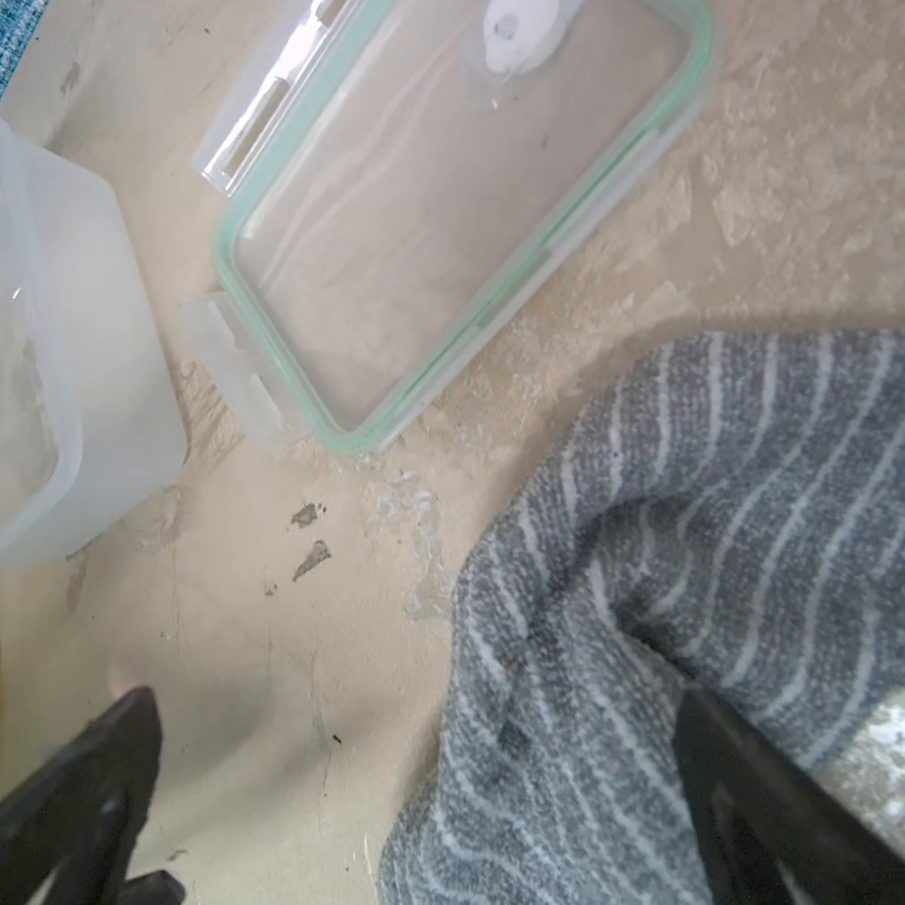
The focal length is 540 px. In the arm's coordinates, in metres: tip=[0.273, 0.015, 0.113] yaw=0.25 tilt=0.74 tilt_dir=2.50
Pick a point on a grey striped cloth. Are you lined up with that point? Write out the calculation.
Grey striped cloth: pixel (772, 525)
Spot straight below the gripper: (532, 644)
Offset right in the image ≈ 0.058 m
Offset up in the image ≈ 0.030 m
Image right, in the arm's axes = (cos(yaw), sin(yaw)) = (cos(0.25), sin(0.25)) = (0.969, 0.247)
Image up, in the arm's axes = (-sin(yaw), cos(yaw)) = (-0.247, 0.969)
Move = offset right × image right + offset up × image up = 0.058 × (0.969, 0.247) + 0.030 × (-0.247, 0.969) = (0.049, 0.043) m
Target = tip + move = (0.273, 0.015) + (0.049, 0.043) = (0.322, 0.058) m
Distance to move = √(0.049² + 0.043²) = 0.065 m
Lined up (within 0.02 m)? 0.065 ≥ 0.02, so no
